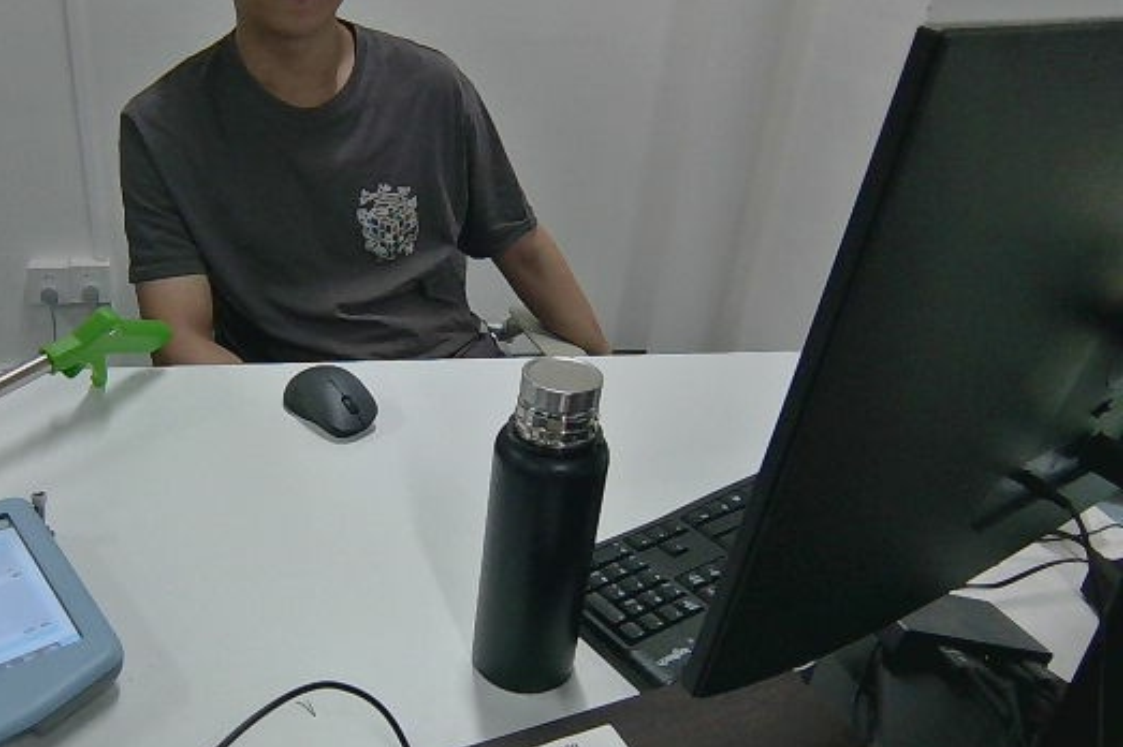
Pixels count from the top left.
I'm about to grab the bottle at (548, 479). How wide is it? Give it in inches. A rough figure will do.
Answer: I'd put it at 3 inches.
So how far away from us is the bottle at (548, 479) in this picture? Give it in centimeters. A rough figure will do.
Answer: Depth: 58 centimeters.
